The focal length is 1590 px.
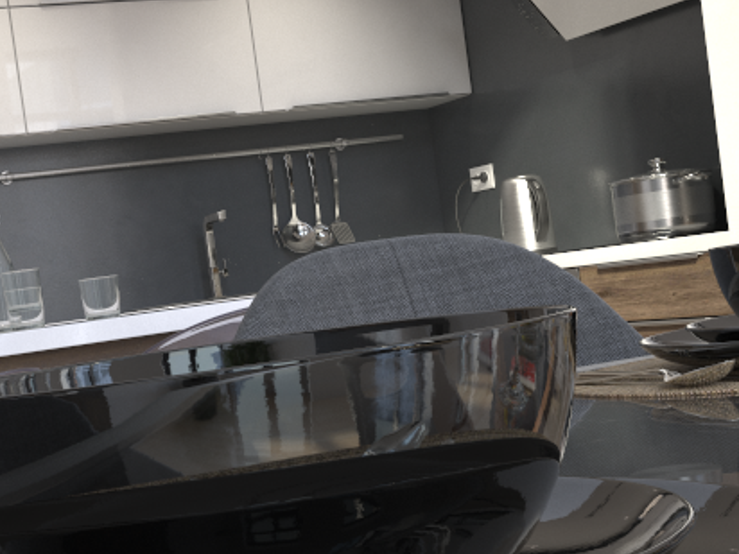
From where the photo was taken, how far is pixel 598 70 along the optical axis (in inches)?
202

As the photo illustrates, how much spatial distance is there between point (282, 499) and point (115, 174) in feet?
17.2

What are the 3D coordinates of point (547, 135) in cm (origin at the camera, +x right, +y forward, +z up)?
(59, 539, 47)

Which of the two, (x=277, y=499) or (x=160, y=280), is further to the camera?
(x=160, y=280)

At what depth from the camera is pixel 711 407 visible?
809 millimetres

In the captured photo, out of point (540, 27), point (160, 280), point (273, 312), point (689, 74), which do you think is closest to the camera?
point (273, 312)

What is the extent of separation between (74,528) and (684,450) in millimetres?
412

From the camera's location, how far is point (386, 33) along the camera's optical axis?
5605 millimetres

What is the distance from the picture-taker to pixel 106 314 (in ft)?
9.98

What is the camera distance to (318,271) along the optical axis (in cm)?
141

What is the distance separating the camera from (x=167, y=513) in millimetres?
289

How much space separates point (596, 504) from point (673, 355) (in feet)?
1.90

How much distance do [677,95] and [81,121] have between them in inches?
72.2

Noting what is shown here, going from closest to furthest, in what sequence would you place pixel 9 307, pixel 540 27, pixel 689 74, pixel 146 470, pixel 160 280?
1. pixel 146 470
2. pixel 9 307
3. pixel 689 74
4. pixel 540 27
5. pixel 160 280

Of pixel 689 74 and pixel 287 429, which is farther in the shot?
pixel 689 74

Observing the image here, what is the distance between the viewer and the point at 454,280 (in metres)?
1.46

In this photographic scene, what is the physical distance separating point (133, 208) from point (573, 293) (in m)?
4.10

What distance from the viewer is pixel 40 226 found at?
5.30 meters

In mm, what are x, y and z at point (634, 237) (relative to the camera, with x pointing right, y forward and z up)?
(739, 4568, 108)

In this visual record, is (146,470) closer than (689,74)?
Yes

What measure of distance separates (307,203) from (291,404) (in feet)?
18.1

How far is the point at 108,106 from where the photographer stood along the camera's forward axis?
201 inches

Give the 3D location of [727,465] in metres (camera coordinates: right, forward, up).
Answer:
(0.13, 0.61, -0.07)
